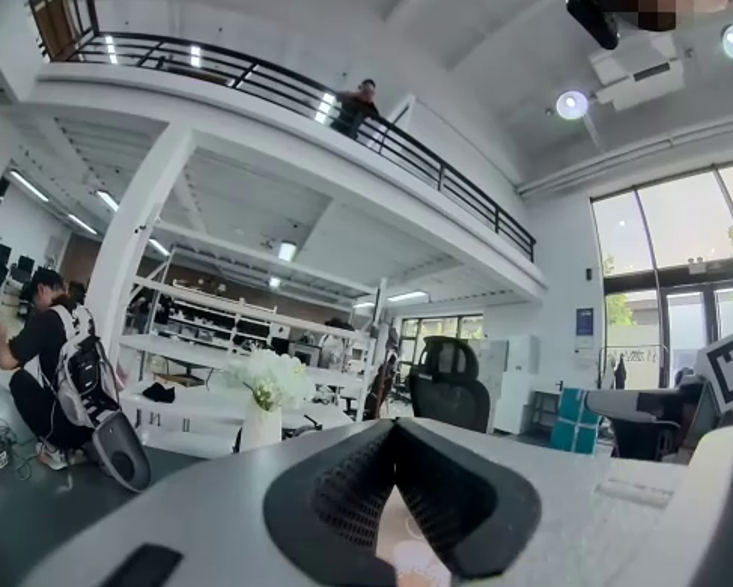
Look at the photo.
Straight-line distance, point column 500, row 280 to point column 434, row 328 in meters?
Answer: 3.02
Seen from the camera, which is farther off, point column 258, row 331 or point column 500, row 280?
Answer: point column 258, row 331
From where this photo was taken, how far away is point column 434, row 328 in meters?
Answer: 5.84
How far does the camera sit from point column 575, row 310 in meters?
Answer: 2.83
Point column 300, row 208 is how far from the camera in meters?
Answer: 2.90
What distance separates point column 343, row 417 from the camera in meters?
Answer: 1.89
